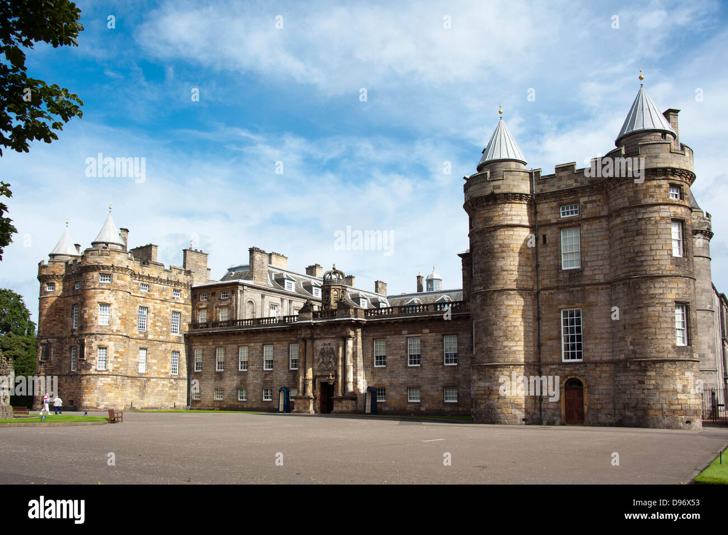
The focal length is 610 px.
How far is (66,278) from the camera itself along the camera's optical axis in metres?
49.6

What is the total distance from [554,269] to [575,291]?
1.66 metres

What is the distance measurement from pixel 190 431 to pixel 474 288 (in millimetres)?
17763

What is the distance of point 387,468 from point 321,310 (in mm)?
33197

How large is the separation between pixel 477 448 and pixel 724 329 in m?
46.1

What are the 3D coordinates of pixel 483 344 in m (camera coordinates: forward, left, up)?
(33.59, -6.54, -4.23)

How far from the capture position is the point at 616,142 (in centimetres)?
3306

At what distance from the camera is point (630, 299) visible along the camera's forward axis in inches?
1196

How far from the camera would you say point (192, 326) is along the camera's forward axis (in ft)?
178

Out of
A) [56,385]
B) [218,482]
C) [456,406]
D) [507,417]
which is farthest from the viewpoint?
[56,385]

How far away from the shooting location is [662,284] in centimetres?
2959

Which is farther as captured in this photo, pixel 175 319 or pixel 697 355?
pixel 175 319

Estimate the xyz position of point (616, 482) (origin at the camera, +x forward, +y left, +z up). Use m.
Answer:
(11.12, -4.57, -3.89)

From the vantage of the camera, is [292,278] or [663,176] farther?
[292,278]

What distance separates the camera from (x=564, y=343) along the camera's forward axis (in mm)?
32844

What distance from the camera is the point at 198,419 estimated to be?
35344 millimetres

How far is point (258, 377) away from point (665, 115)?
3431 cm

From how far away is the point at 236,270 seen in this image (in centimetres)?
5847

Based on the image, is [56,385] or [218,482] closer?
[218,482]

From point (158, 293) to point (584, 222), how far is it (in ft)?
114

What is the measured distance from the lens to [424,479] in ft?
37.8

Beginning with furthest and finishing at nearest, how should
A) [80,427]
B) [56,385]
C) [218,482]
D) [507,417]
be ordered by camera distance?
1. [56,385]
2. [507,417]
3. [80,427]
4. [218,482]

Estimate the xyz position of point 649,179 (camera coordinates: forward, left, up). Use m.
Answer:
(30.67, -14.26, 4.39)
